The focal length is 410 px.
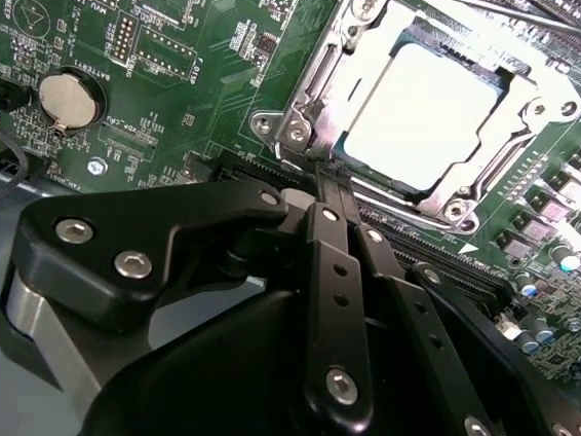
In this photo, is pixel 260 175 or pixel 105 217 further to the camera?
pixel 260 175

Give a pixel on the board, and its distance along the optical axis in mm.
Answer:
[175, 71], 143 mm

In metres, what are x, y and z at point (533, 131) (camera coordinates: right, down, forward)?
(0.086, -0.031, 0.141)

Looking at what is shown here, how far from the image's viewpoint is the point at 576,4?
12.3cm

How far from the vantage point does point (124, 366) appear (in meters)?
0.06

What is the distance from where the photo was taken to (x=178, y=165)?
0.16 meters

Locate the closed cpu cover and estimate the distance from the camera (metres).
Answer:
[317, 92], 0.138 metres

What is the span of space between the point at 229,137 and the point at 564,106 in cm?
12.1

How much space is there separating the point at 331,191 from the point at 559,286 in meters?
0.13

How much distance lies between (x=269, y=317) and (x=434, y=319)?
0.126 feet

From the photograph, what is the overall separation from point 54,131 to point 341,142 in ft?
0.34

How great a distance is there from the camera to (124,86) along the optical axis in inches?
5.77

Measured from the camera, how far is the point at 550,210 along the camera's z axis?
156 mm

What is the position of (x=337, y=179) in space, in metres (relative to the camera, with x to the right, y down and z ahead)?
(0.017, -0.014, 0.144)

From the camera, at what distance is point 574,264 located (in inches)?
6.58

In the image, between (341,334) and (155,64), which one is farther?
(155,64)

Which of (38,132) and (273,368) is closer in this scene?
(273,368)

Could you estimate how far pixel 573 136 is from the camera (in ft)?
0.48

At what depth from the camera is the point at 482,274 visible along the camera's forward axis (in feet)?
0.59
